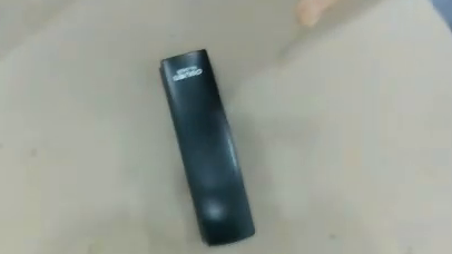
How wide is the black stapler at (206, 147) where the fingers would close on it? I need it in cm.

2.9 centimetres.

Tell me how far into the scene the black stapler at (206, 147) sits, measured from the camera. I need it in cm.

21.4 centimetres.

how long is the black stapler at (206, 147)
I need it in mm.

108 millimetres.

